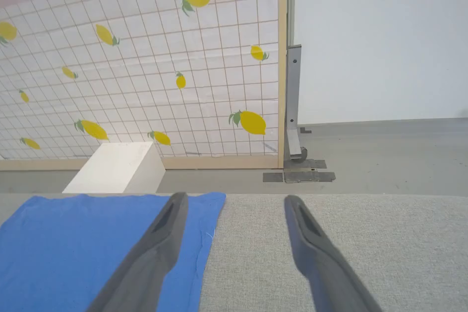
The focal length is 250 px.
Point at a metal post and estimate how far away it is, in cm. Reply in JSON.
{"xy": [293, 99], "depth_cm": 88.7}
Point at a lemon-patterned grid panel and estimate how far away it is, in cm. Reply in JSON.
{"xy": [132, 75], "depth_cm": 73.6}
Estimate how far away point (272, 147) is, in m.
0.85
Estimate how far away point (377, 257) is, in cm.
26.4
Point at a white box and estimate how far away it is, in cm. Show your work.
Pixel: (118, 168)
Edge pixels: (81, 167), (164, 167)
Size in the image = 164 - 81 = 83 px
Real size ~ 28.8 cm
Distance = focal length * real size / size in the image = 250 * 28.8 / 83 = 86.7 cm
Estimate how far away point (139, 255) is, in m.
0.07
